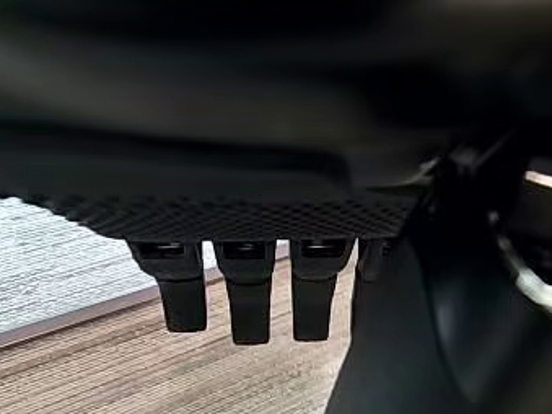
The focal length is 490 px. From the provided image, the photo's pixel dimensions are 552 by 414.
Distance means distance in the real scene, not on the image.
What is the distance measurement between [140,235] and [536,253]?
0.07 meters

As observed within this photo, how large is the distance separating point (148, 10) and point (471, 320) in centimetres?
5.1

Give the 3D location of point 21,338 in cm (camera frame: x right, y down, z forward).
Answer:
(-29.6, 15.3, 56.3)

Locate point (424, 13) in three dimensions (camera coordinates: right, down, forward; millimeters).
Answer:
(14, -18, 49)

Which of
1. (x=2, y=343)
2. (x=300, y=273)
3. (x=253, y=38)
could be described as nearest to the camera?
(x=253, y=38)

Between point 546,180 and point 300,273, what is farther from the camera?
point 300,273

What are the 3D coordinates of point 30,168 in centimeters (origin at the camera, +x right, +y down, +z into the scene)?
(-3.0, -0.4, 6.4)

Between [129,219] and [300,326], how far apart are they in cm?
10.3

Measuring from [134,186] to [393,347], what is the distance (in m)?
0.05

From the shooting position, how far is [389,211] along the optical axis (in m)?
0.08

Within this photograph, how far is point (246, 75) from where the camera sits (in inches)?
2.11

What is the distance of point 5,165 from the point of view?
2.47 inches

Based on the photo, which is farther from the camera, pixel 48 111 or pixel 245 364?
pixel 245 364

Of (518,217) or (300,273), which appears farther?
(300,273)

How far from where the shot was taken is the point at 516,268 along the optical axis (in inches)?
2.42

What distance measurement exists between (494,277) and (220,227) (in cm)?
4.7

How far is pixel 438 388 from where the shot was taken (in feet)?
0.21

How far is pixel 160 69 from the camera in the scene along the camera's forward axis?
5.3 centimetres

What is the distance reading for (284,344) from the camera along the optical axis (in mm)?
623

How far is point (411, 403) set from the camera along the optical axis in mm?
69

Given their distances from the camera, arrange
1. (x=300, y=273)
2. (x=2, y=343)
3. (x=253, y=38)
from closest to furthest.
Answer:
(x=253, y=38) → (x=300, y=273) → (x=2, y=343)

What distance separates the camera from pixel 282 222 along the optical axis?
0.286ft
